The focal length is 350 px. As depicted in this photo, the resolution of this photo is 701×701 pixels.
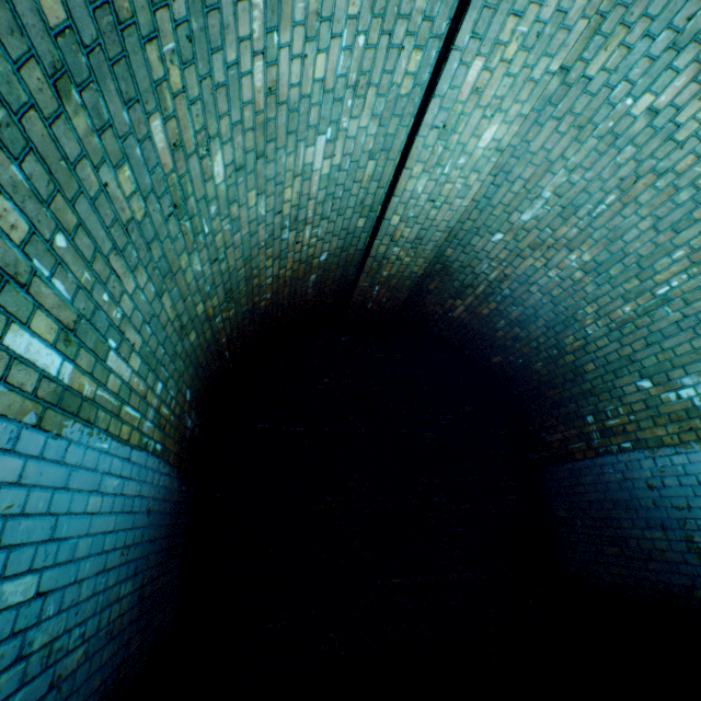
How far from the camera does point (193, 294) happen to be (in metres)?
2.63

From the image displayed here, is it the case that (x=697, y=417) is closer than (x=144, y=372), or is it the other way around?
(x=144, y=372)

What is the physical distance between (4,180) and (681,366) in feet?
15.3

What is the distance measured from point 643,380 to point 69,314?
4.65 meters

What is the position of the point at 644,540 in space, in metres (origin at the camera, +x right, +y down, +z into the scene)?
(2.99, 1.93, 3.56)

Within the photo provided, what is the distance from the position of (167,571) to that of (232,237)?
289cm

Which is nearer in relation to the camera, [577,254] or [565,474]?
[577,254]

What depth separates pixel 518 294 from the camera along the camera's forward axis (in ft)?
14.5

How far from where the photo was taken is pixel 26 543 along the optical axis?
1.22m

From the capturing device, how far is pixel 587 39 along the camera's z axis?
94.7 inches

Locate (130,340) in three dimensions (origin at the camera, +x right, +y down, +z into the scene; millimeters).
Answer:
(-1185, -56, 1892)

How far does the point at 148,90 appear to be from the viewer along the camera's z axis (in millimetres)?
1458

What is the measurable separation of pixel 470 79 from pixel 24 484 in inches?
133

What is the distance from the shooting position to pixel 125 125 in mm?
1421

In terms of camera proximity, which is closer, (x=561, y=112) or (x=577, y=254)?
(x=561, y=112)

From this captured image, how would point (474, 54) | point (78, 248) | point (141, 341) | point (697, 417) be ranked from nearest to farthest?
point (78, 248) → point (141, 341) → point (474, 54) → point (697, 417)

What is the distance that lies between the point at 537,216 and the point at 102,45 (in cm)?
368

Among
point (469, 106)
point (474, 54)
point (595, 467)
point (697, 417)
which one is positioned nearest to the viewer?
point (474, 54)

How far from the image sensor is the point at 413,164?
3135 millimetres

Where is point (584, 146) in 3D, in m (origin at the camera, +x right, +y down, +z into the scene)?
(1.97, -1.72, 2.95)

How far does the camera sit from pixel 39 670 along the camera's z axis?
1338mm

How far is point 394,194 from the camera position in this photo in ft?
11.2

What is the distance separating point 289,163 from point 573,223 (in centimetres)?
279
